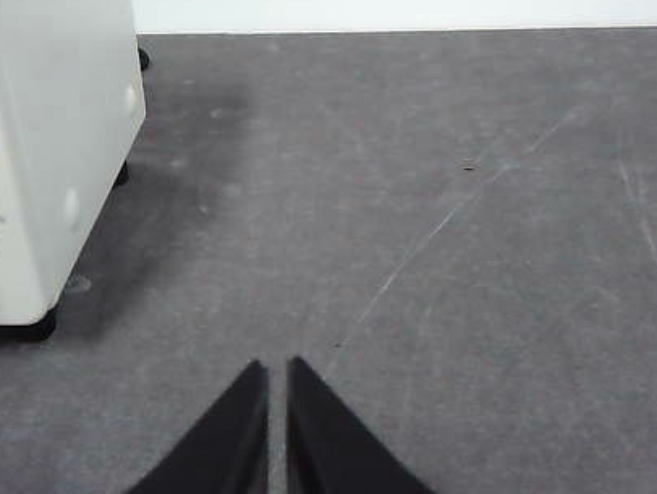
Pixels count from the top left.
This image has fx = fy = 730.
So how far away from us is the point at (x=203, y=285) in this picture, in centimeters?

Approximately 35.9 cm.

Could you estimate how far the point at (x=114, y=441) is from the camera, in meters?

Approximately 0.278 m.

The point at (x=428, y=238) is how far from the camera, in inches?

Approximately 15.7 in.

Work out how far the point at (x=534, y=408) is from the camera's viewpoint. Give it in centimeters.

Approximately 29.9 cm.

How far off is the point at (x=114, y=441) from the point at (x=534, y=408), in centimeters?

Approximately 16.4 cm.

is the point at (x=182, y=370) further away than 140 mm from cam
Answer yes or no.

Yes.

